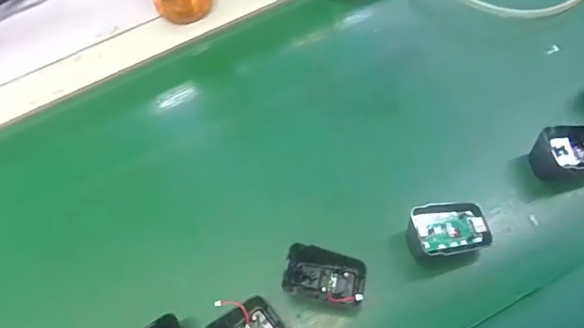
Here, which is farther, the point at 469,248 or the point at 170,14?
the point at 170,14

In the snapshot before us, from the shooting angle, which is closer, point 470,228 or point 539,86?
point 470,228

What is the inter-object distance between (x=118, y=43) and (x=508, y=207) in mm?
450

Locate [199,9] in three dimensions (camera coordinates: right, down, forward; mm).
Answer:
(-105, -175, 533)

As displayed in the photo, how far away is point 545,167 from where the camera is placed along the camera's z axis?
0.440 metres

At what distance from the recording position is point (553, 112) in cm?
50.1

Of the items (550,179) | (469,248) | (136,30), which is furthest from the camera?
(136,30)

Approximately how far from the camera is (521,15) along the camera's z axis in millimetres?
505

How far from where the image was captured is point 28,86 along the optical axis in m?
0.528

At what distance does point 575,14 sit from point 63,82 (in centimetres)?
54.5

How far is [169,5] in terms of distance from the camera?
1.716 feet

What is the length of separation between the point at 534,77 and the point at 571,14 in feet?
0.227

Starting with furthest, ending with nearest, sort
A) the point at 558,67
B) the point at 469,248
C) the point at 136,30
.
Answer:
1. the point at 136,30
2. the point at 558,67
3. the point at 469,248

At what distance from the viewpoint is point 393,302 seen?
0.464 m

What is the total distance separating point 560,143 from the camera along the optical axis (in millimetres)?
433

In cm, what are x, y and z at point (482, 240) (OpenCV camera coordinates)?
(16.3, 6.6, 40.2)

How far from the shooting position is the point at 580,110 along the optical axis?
0.482 meters

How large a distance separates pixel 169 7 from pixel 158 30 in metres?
0.036

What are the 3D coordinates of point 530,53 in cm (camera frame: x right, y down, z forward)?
(25.8, -11.9, 50.8)

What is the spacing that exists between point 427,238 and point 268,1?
334 mm

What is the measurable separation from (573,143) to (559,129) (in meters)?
0.024

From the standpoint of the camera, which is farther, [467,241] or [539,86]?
[539,86]

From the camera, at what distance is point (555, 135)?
1.411 feet
